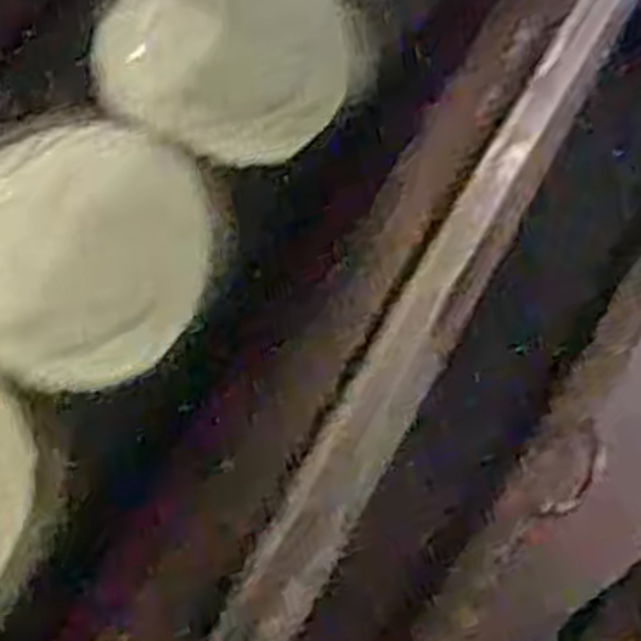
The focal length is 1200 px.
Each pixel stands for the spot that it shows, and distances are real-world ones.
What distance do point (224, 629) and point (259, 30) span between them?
13.01 inches

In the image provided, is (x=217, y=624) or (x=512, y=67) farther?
(x=512, y=67)

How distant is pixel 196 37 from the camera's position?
2.125ft

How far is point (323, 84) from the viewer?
65.7 cm

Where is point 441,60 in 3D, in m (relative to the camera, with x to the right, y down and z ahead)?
(0.076, -0.164, 0.754)

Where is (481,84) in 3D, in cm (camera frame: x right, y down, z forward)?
(10.5, -15.5, 79.3)

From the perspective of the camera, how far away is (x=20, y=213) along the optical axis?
595mm

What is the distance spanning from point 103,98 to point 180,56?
0.050 meters

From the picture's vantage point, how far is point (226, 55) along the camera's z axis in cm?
65.1

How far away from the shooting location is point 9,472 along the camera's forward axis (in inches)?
21.17

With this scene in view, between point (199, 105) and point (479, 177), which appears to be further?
point (479, 177)

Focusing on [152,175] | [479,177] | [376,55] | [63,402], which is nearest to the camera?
[63,402]

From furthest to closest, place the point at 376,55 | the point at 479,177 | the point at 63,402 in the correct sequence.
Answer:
the point at 479,177 > the point at 376,55 > the point at 63,402

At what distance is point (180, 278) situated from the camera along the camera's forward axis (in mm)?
603

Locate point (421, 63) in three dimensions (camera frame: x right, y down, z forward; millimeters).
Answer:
(63, -159, 739)

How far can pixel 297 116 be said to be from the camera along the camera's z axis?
64.7cm

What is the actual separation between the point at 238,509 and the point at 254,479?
0.062 feet

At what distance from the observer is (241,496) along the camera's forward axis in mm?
667

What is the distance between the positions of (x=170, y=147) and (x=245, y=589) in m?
0.248

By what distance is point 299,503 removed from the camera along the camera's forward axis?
2.271ft

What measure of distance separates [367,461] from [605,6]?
0.405 metres

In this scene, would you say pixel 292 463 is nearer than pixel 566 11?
Yes

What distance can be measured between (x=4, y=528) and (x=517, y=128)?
0.466m
